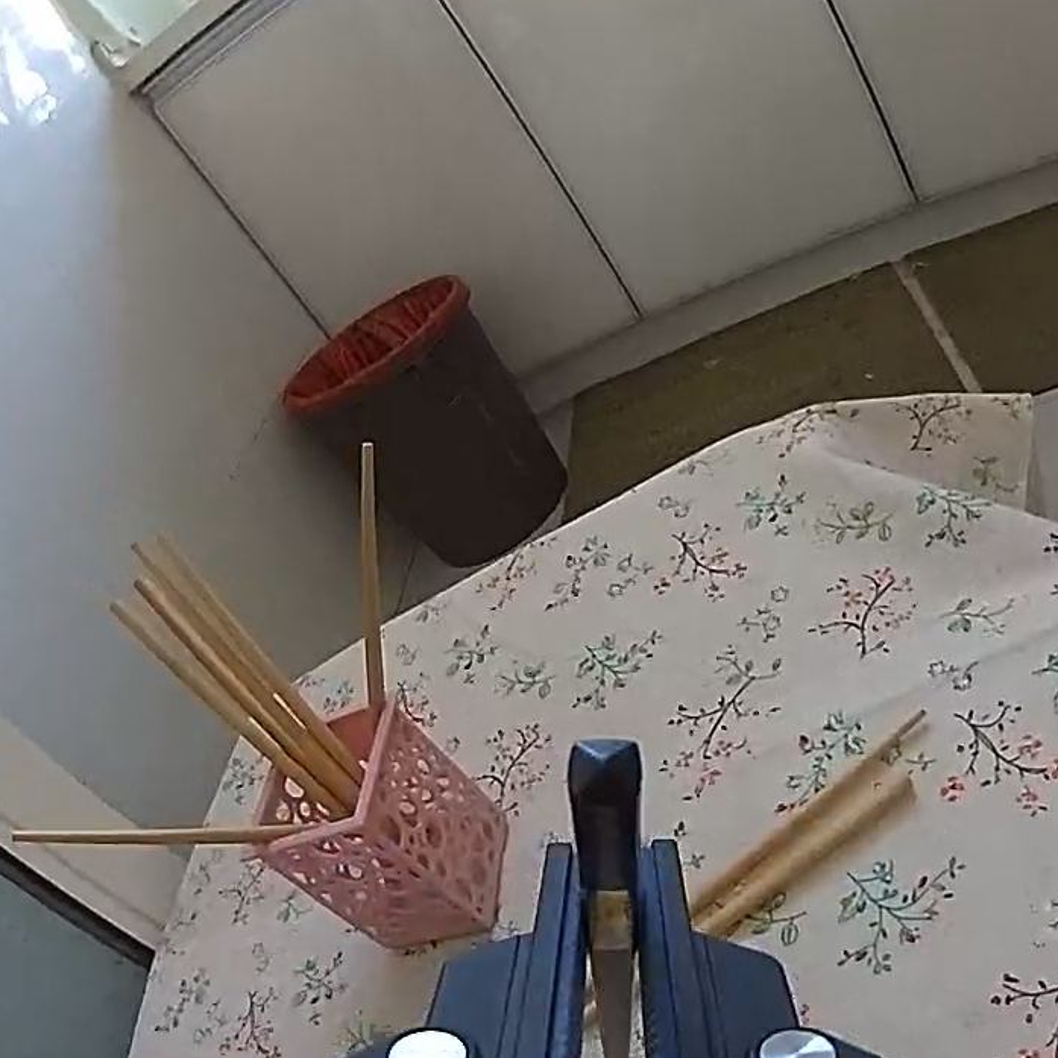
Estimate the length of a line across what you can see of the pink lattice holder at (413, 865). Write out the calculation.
True size ≈ 9.3 cm
Opposite edges: (323, 905), (462, 771)
Size in pixels = sqrt((462 - 323)^2 + (905 - 771)^2) = 193 px
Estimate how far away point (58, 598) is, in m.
0.718
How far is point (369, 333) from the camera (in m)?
1.154
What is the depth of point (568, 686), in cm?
51.3
